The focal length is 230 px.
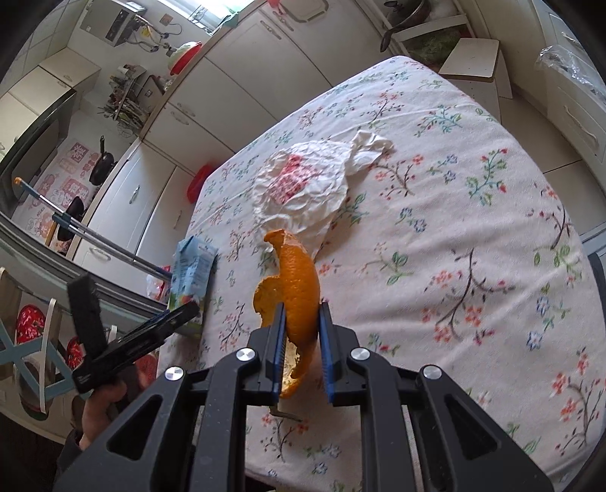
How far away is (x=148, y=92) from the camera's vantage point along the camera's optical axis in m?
1.167

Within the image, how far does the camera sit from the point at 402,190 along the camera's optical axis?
16.4 centimetres

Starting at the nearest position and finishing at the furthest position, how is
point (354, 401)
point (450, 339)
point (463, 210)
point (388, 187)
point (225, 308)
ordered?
point (354, 401), point (450, 339), point (463, 210), point (388, 187), point (225, 308)

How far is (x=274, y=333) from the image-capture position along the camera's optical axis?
0.305 feet

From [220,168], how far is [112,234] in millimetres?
957

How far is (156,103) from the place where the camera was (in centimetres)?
125.4

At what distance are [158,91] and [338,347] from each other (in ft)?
6.631

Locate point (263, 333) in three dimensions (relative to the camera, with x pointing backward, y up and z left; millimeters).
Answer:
(-95, -34, 17)

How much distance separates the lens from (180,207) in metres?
1.341

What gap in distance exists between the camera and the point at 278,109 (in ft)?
3.606

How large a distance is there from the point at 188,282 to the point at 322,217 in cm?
18.5

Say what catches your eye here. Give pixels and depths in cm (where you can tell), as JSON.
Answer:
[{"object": "floral tablecloth", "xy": [473, 227], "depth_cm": 11.5}, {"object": "curled orange peel", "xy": [299, 280], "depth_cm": 11.5}, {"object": "small stool", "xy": [473, 60]}, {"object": "carton", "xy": [191, 272], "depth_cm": 26.7}]

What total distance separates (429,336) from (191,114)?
58.17 inches

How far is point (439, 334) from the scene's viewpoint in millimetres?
105

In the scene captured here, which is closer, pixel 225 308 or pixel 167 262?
pixel 225 308

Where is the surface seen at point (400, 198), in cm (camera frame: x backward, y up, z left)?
(-16.2, 4.2, -7.4)

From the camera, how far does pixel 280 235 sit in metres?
0.134

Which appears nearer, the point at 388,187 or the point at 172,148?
the point at 388,187
